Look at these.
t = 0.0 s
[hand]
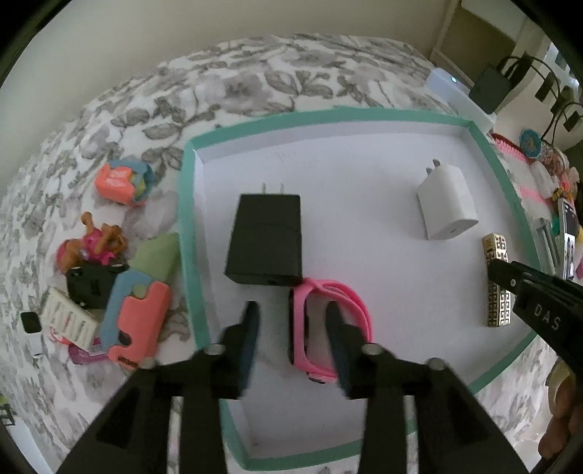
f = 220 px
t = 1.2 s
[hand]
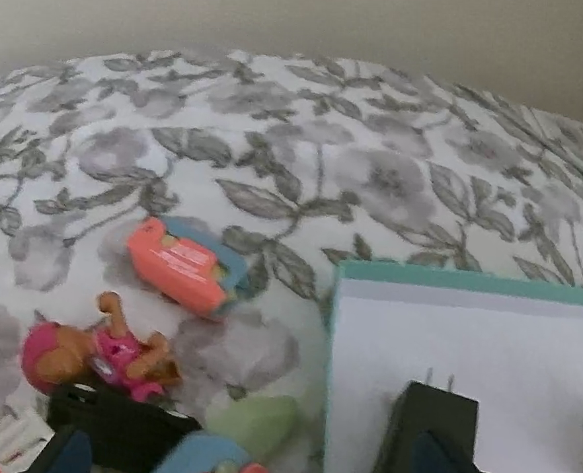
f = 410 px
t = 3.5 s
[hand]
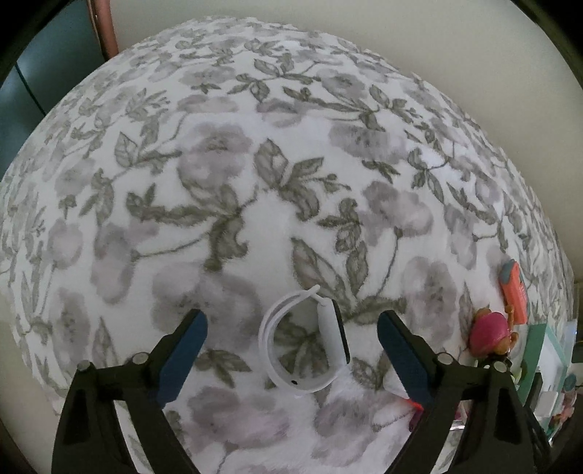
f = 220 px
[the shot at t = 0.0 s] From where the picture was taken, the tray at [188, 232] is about 12.8 centimeters away.
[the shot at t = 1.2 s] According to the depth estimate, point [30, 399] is 17.5 centimeters from the camera.
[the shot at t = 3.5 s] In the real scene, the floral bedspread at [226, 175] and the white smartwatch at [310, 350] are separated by 13.4 centimeters, point to point.
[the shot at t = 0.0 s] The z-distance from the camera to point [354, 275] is 14.2 centimeters.
